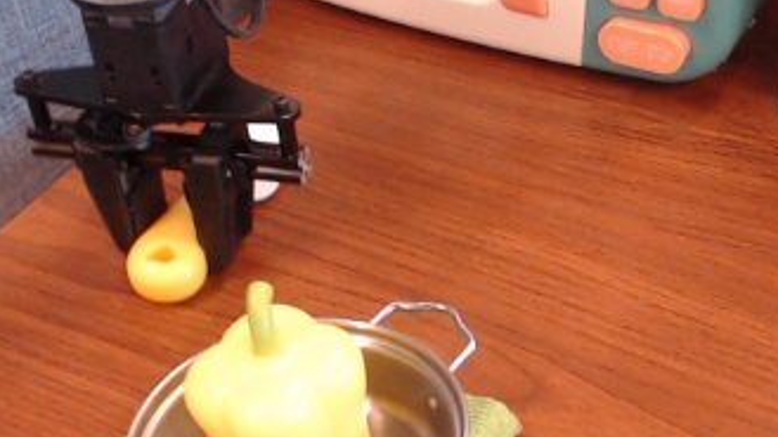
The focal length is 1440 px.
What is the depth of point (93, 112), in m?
0.50
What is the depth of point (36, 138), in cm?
50.5
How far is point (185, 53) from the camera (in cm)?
47.6
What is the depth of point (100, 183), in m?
0.50
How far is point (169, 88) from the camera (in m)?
0.47
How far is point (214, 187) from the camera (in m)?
0.49
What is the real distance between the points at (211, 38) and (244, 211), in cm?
6.4
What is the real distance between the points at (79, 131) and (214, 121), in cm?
5.4
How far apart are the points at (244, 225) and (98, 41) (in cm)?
9.0
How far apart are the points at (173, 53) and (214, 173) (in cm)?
4.2
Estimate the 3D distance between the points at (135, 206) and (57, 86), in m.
0.05
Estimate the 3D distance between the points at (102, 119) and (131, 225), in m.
0.04
